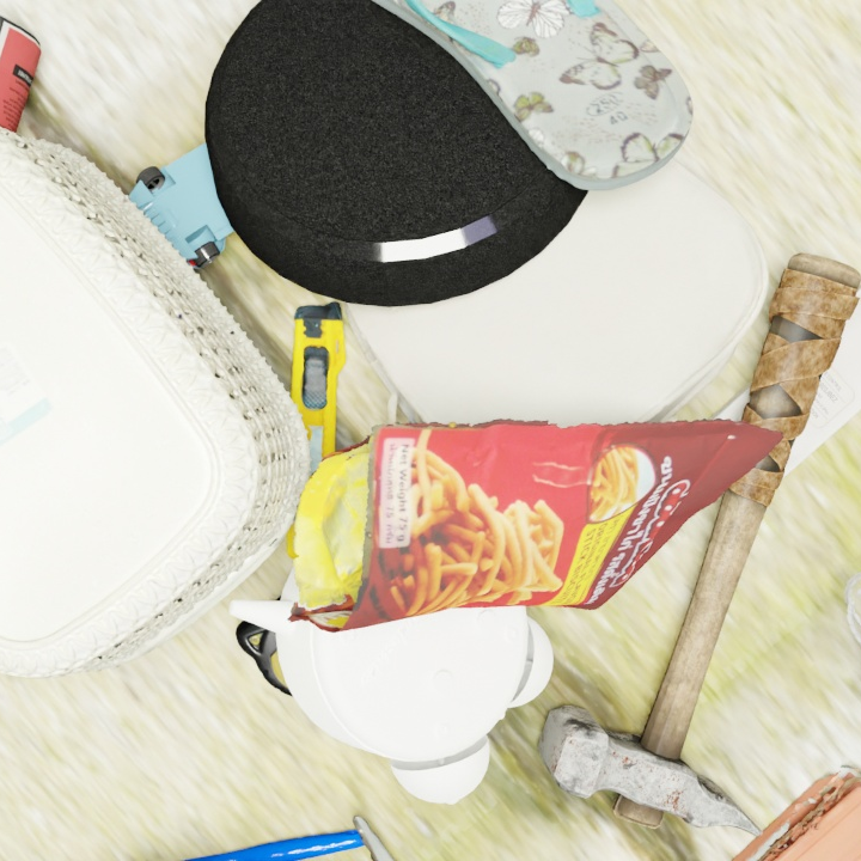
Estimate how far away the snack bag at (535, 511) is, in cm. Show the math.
Opposite edges: (300, 496), (767, 455)
Physical size ≈ 21.4 cm
Size in the image = sqrt((767 - 300)^2 + (496 - 455)^2) = 469 px
Focal length ≈ 1100 px
Depth = focal length * physical size / size in the image = 1100 * 21.4 / 469 = 50.2 cm
